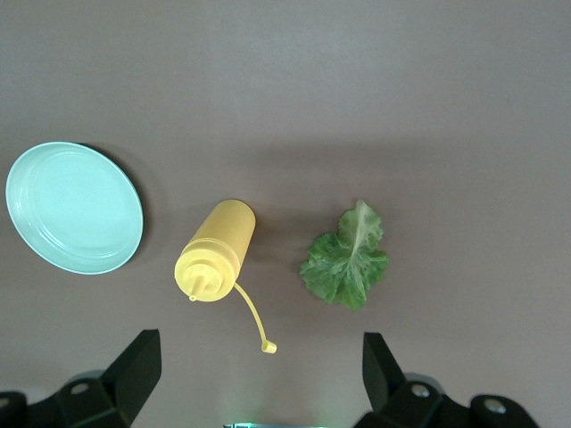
Question: Is it untrue that the lettuce is not right of the bottle at (209, 263)?
Answer: yes

Question: Tracing a straight line with your finger from the bottle at (209, 263) toward the lettuce, do you move right or left?
Answer: right

